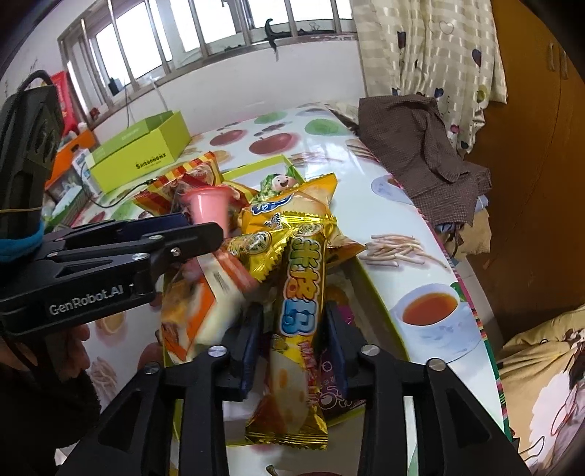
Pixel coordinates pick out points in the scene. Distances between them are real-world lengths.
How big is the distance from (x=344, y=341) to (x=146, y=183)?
1.562 ft

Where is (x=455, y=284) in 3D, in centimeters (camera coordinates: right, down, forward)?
(14.2, 3.0, 15.6)

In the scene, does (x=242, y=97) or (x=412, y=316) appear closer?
(x=412, y=316)

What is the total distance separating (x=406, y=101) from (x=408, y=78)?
0.092m

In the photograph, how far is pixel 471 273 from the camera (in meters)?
0.822

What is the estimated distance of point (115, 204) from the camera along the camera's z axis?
38.6 centimetres

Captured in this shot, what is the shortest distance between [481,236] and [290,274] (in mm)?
617

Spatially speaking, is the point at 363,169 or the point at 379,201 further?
the point at 363,169

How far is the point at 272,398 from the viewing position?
0.083 meters

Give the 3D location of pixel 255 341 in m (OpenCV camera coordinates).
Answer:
(-0.015, 0.038, 0.087)

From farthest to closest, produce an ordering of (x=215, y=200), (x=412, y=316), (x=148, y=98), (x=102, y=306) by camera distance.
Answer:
(x=148, y=98) > (x=215, y=200) > (x=412, y=316) > (x=102, y=306)

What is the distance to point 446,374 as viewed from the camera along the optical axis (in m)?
0.056

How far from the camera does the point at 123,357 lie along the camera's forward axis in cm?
16.5

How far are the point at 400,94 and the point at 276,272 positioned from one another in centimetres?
71.5

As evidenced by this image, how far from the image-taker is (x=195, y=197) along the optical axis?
0.557 feet

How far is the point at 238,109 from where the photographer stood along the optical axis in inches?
24.28

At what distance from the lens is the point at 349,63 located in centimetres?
51.6

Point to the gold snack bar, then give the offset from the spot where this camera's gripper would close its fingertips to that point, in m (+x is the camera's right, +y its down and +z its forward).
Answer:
(300, 293), offset (0.003, -0.015, -0.022)
